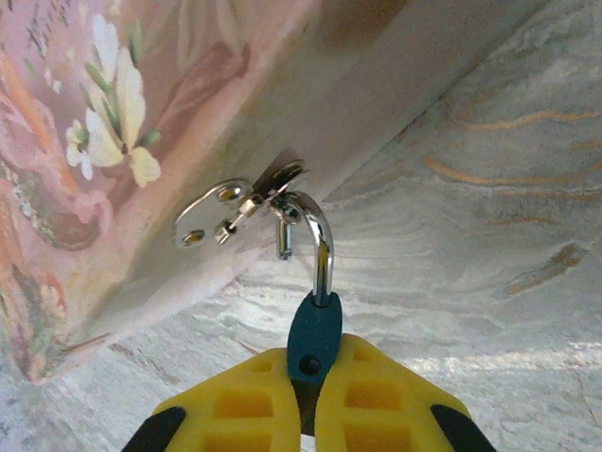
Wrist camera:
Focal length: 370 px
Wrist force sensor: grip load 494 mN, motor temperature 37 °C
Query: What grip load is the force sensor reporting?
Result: 494 mN
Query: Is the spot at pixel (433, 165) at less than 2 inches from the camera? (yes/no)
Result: No.
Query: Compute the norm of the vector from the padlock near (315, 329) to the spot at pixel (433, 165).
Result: 2.7 inches.
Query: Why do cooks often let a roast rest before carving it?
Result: Resting helps the meat hold on to more of its juices when it is cut.
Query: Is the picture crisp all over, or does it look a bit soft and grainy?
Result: A bit soft and grainy
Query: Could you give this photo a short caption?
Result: Yellow gripper at a floral box's latch
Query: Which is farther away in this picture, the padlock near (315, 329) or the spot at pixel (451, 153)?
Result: The spot at pixel (451, 153).
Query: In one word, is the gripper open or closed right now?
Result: Closed
